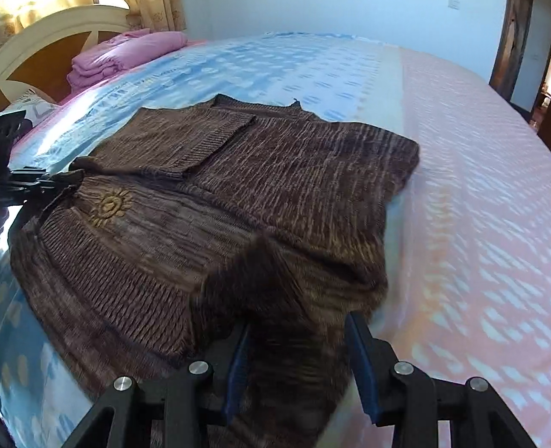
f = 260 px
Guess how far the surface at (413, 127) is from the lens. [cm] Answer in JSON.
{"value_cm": 30}

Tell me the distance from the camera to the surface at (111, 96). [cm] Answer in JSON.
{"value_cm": 56}

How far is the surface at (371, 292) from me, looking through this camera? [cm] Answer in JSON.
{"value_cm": 14}

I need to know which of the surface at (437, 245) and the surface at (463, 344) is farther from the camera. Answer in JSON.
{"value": "surface at (437, 245)"}

